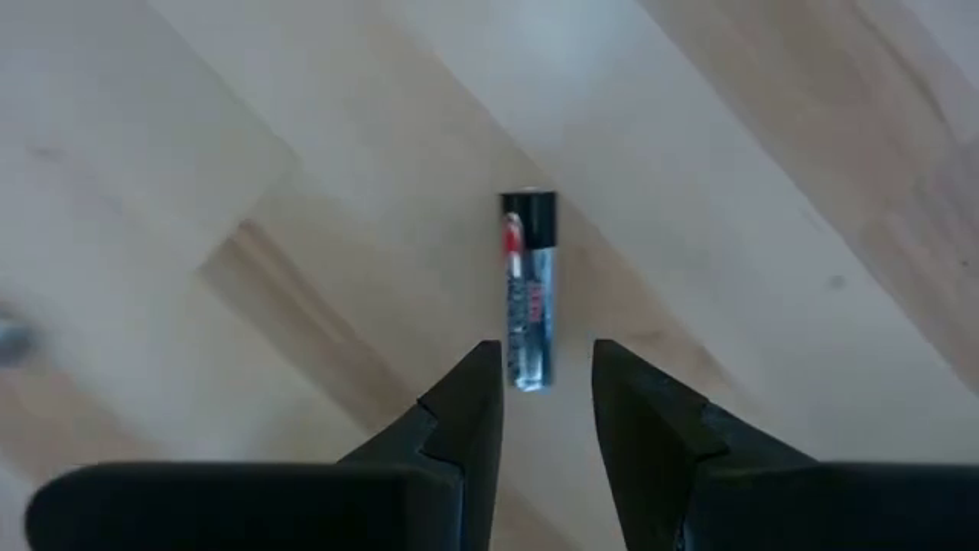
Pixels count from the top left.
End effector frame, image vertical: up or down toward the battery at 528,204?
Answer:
That's a move up.
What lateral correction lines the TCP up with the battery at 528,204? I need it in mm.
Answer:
Just about 3 millimetres to the left.
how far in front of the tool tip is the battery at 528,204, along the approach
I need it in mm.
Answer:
About 23 millimetres.
